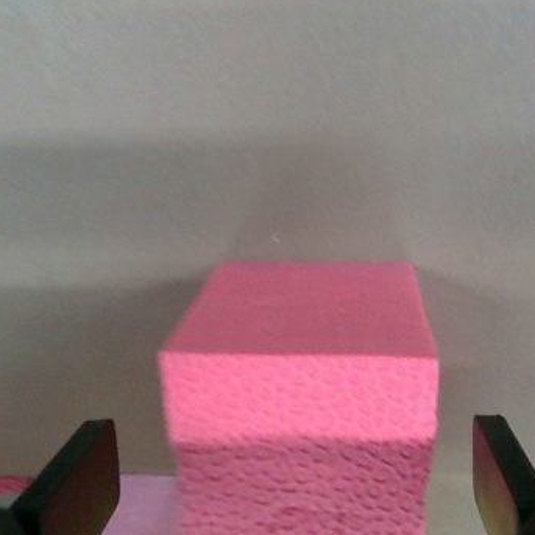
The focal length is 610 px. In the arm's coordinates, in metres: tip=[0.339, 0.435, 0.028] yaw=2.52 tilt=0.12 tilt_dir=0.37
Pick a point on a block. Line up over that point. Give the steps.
Block: at (298, 368)
Spot straight below the gripper: (296, 428)
Error right in the picture ~ 0.005 m
Error up in the picture ~ 0.036 m
Picture right, in the arm's axes = (cos(yaw), sin(yaw)) = (cos(2.52), sin(2.52)) = (-0.813, 0.582)
Picture up, in the arm's axes = (-sin(yaw), cos(yaw)) = (-0.582, -0.813)
Move = error right * picture right + error up * picture up = 0.005 * (-0.813, 0.582) + 0.036 * (-0.582, -0.813) = (-0.025, -0.026) m
New position = tip + move = (0.339, 0.435) + (-0.025, -0.026) = (0.314, 0.409) m
Length of the move = sqrt((-0.025)**2 + (-0.026)**2) = 0.036 m
Lined up to begin with (within 0.02 m)? 0.036 >= 0.02, so no
